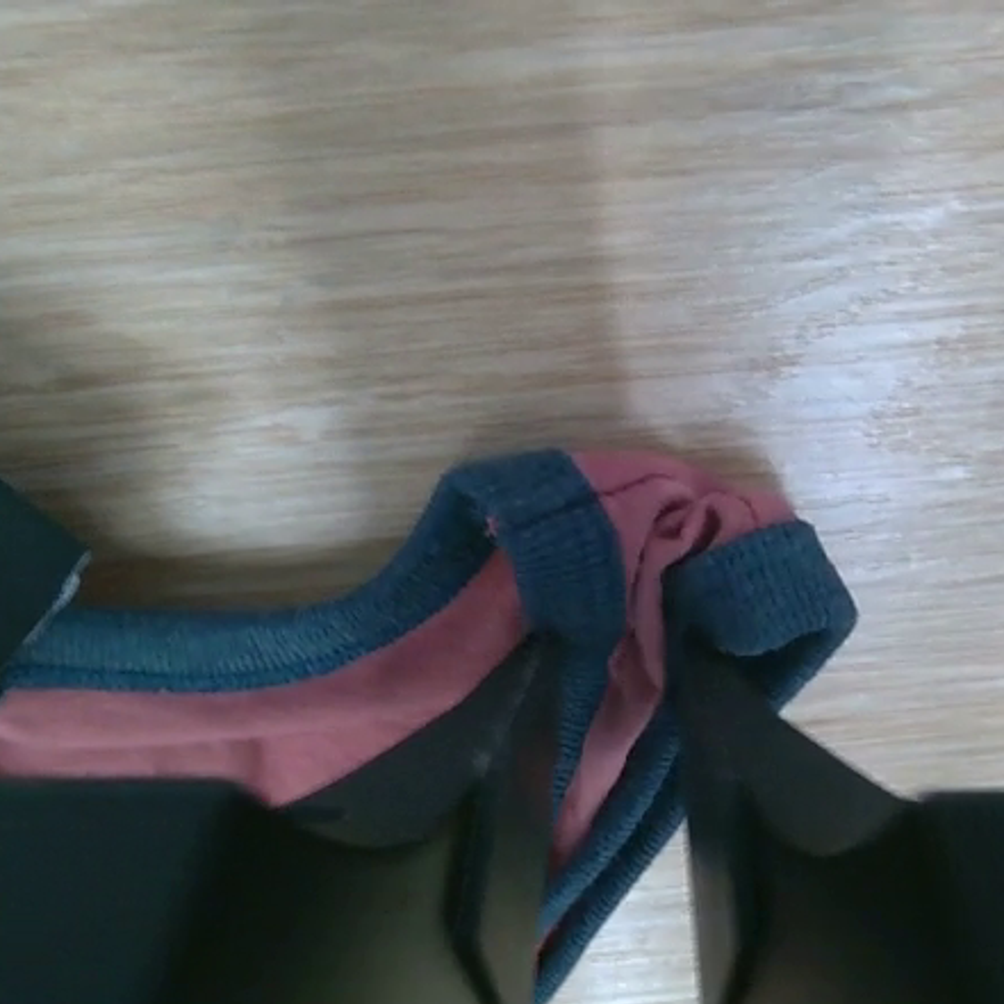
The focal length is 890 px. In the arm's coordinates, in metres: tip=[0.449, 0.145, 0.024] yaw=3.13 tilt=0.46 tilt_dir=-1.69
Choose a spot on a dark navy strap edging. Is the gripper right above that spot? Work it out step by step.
Dark navy strap edging: at (766, 597)
Where the gripper would land: (612, 652)
Offset right in the picture ≈ 0.023 m
Offset up in the picture ≈ 0.016 m
Picture right, in the arm's axes = (cos(yaw), sin(yaw)) = (cos(3.13), sin(3.13)) = (-1.000, 0.012)
Picture up, in the arm's axes = (-sin(yaw), cos(yaw)) = (-0.012, -1.000)
Move = offset right × picture right + offset up × picture up = 0.023 × (-1.000, 0.012) + 0.016 × (-0.012, -1.000) = (-0.023, -0.016) m
Goal = tip + move = (0.449, 0.145) + (-0.023, -0.016) = (0.426, 0.129) m
Distance to move = √((-0.023)² + (-0.016)²) = 0.028 m
Lined up (within 0.02 m)? 0.028 ≥ 0.02, so no
